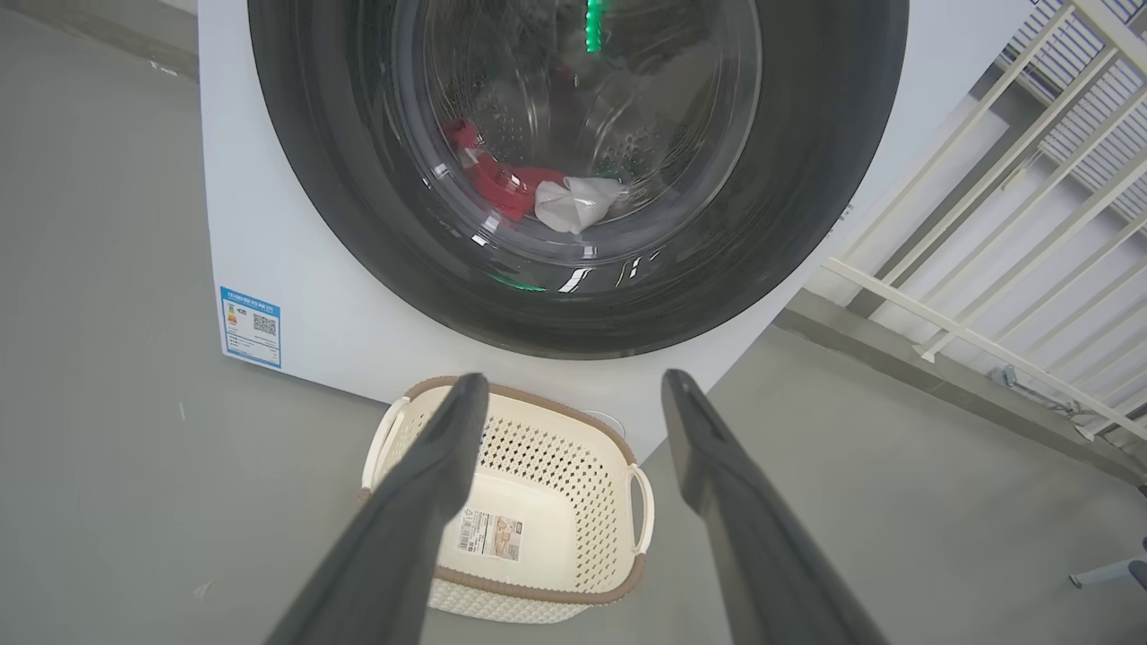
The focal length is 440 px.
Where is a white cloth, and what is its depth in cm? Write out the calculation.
Position in the image: (571, 204)
Edges: (535, 204), (609, 206)
Apparent size = sqrt((609 - 535)^2 + (206 - 204)^2) = 74 px
Physical size: about 8.8 cm
Distance = focal length * physical size / apparent size = 440 * 8.8 / 74 = 52.3 cm
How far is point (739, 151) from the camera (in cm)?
38.0
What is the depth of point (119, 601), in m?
0.381
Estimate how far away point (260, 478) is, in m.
0.508
